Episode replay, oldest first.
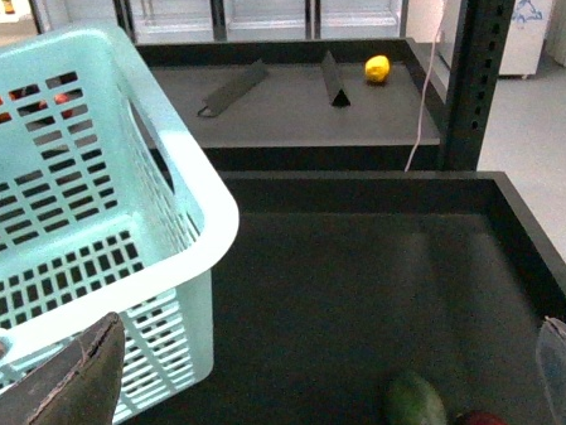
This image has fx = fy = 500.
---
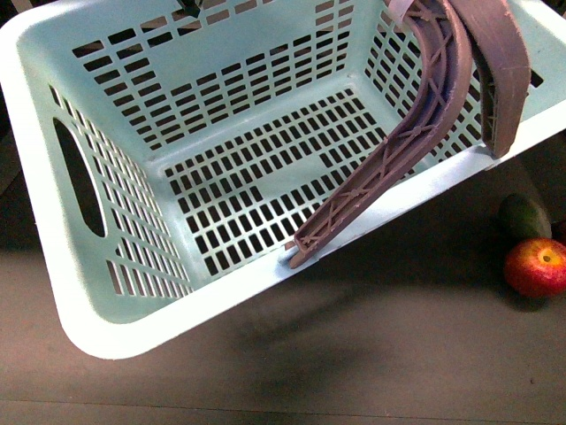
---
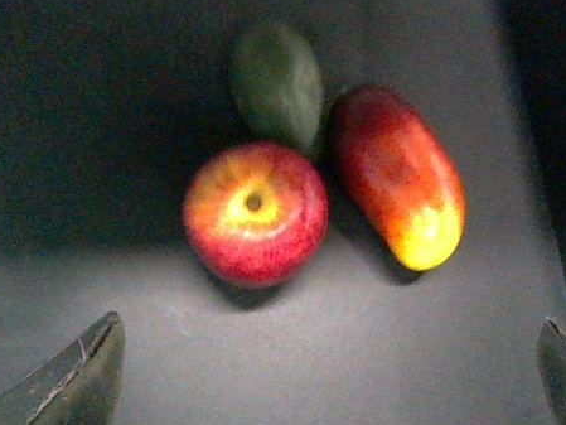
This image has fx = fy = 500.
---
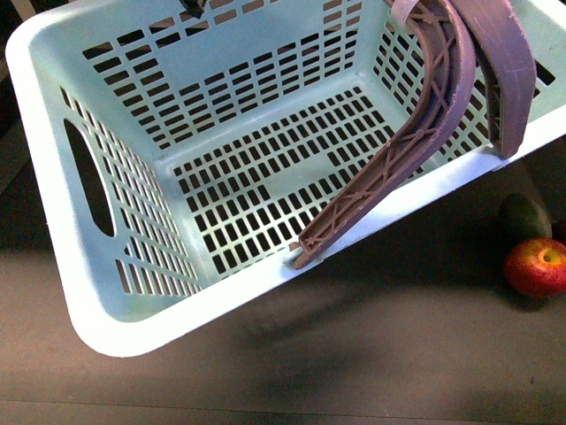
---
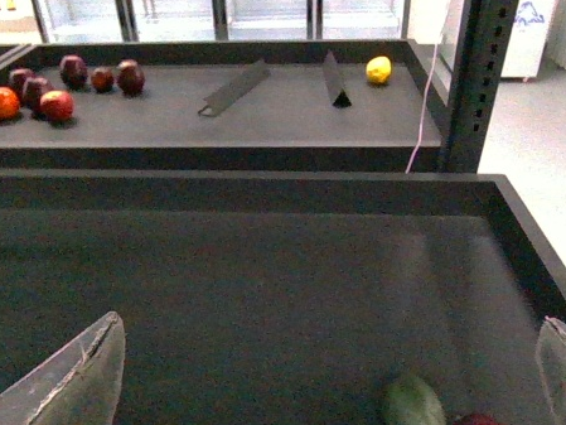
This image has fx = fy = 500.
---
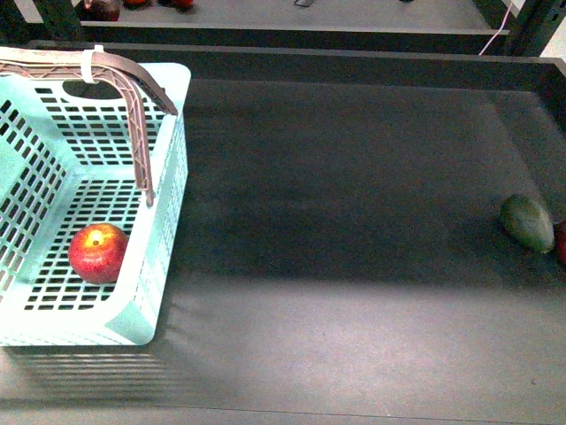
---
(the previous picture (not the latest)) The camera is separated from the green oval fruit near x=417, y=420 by 475 mm.
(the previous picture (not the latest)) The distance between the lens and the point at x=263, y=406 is 543 mm.
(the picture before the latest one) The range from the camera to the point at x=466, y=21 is 734 mm.
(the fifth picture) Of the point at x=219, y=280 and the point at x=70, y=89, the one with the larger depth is the point at x=70, y=89.
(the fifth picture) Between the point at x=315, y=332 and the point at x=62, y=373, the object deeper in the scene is the point at x=315, y=332.
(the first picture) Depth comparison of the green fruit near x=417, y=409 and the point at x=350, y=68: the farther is the point at x=350, y=68.
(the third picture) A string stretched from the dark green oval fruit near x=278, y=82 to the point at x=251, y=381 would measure 179 mm.
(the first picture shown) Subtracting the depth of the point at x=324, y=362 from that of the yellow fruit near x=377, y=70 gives 764 mm.
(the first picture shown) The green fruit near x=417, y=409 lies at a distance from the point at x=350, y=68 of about 1182 mm.
